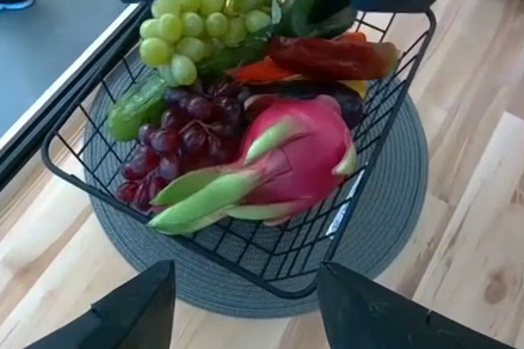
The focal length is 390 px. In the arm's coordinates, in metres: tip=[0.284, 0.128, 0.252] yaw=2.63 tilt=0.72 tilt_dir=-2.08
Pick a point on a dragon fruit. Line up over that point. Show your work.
Dragon fruit: pixel (294, 155)
Going straight down, the gripper lands at: (231, 336)
Error right in the image ~ 0.040 m
Error up in the image ~ 0.110 m
Image right, in the arm's axes = (cos(yaw), sin(yaw)) = (cos(2.63), sin(2.63)) = (-0.872, 0.490)
Image up, in the arm's axes = (-sin(yaw), cos(yaw)) = (-0.490, -0.872)
Move = error right * image right + error up * image up = 0.040 * (-0.872, 0.490) + 0.110 * (-0.490, -0.872) = (-0.089, -0.076) m
Target = tip + move = (0.284, 0.128) + (-0.089, -0.076) = (0.195, 0.052) m
Length of the move = sqrt((-0.089)**2 + (-0.076)**2) = 0.117 m
Lined up to begin with (within 0.02 m)? 0.117 >= 0.02, so no
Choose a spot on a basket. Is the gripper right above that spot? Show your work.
Basket: pixel (228, 238)
Going straight down, the gripper lands at: (231, 336)
Error right in the image ~ -0.003 m
Error up in the image ~ 0.093 m
Image right, in the arm's axes = (cos(yaw), sin(yaw)) = (cos(2.63), sin(2.63)) = (-0.872, 0.490)
Image up, in the arm's axes = (-sin(yaw), cos(yaw)) = (-0.490, -0.872)
Move = error right * image right + error up * image up = -0.003 * (-0.872, 0.490) + 0.093 * (-0.490, -0.872) = (-0.043, -0.083) m
Target = tip + move = (0.284, 0.128) + (-0.043, -0.083) = (0.241, 0.045) m
Length of the move = sqrt((-0.043)**2 + (-0.083)**2) = 0.093 m
Lined up (within 0.02 m)? 0.093 >= 0.02, so no
